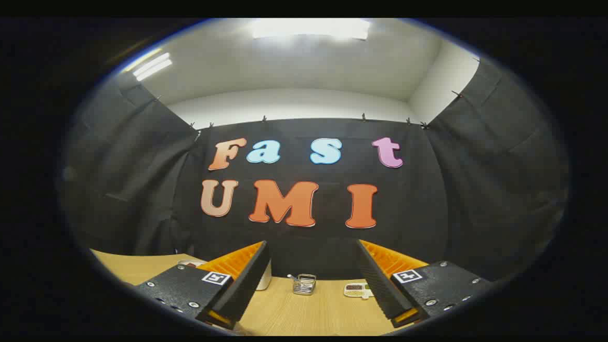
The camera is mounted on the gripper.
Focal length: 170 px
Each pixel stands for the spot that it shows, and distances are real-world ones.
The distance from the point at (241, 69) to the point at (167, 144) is 1120 mm.
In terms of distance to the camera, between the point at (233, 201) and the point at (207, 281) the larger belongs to the point at (233, 201).
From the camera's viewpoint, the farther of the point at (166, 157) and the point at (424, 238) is the point at (166, 157).
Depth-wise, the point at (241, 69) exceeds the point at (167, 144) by 476 mm.
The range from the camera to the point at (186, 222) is 866 mm.
